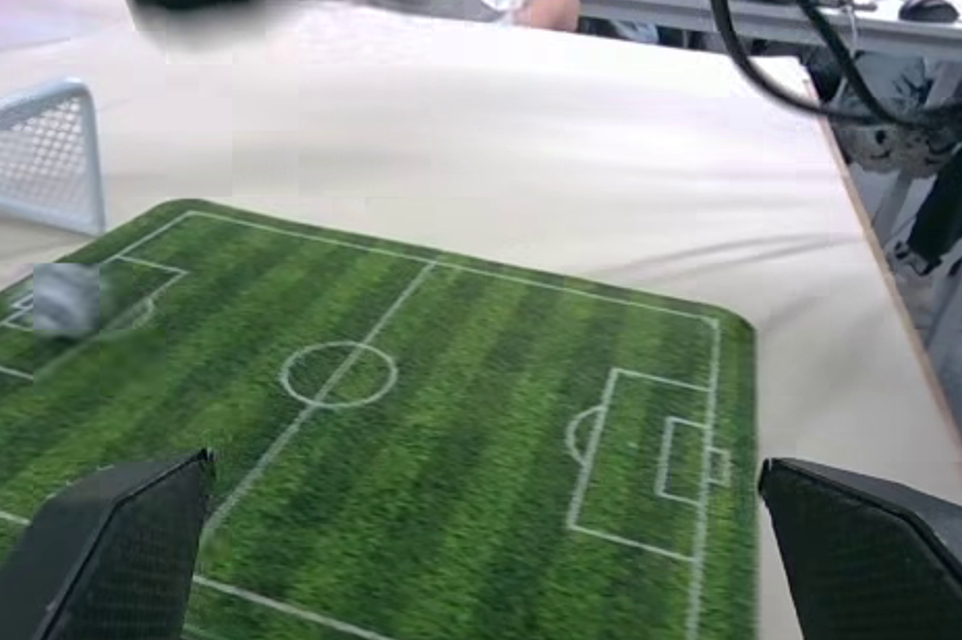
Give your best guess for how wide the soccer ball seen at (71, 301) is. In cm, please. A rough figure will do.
2 cm
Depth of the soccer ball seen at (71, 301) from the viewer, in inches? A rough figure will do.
10 in
